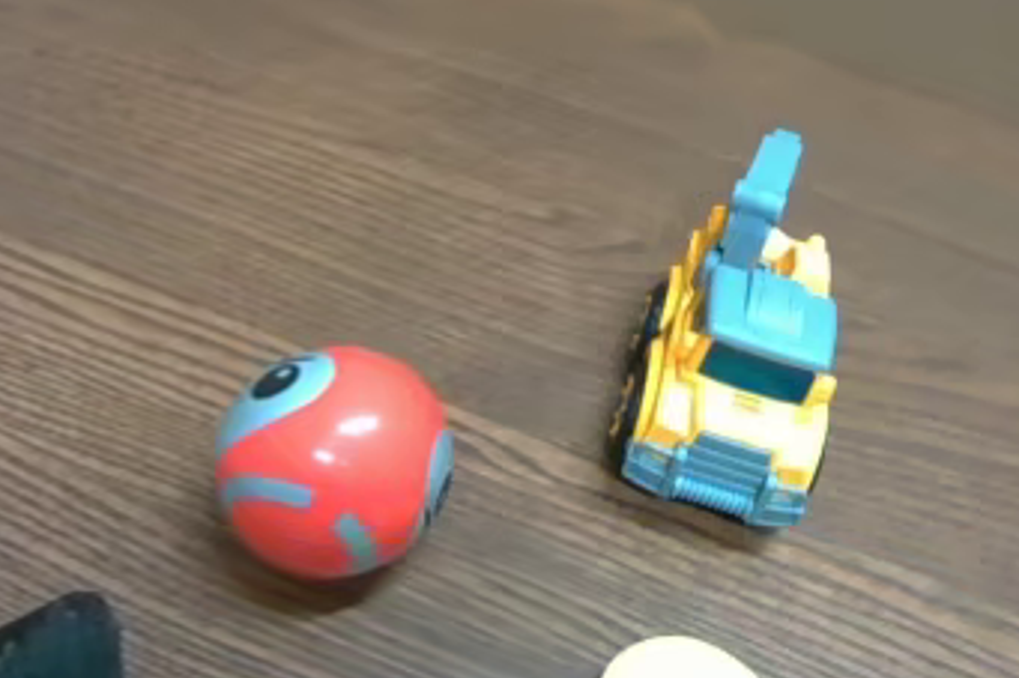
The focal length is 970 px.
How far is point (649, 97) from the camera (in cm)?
50.1
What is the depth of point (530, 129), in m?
0.447
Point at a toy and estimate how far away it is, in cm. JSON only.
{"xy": [336, 437], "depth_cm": 22.4}
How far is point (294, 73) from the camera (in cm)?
43.3
